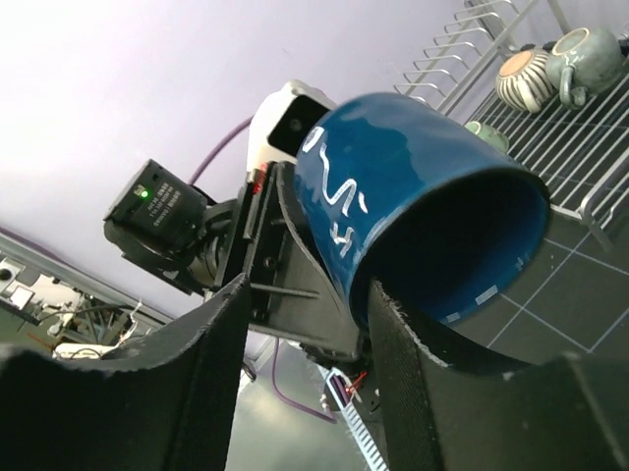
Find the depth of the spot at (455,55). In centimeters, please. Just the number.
89.7
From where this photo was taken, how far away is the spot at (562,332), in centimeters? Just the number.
49.3
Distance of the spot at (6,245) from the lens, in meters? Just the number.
0.721
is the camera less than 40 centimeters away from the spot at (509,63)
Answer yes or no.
no
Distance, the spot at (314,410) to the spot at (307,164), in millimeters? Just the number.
681
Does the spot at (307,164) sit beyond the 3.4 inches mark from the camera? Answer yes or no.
yes
